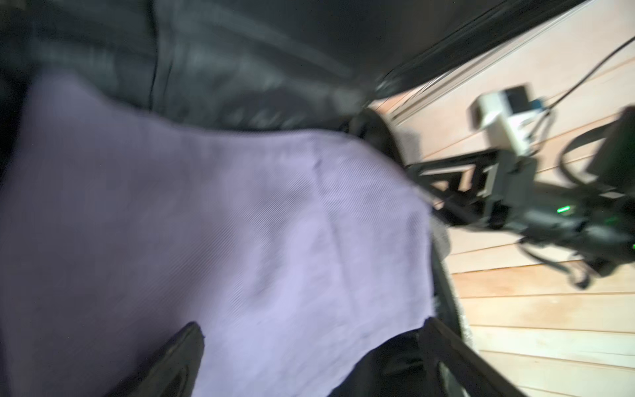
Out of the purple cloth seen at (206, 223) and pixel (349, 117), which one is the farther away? Pixel (349, 117).
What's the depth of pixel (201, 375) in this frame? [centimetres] 12.2 cm.
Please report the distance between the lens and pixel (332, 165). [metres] 0.267 m.
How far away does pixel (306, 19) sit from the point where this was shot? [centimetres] 16.8 cm.
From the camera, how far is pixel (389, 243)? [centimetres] 27.7 cm.
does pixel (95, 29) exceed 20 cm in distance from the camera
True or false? False.
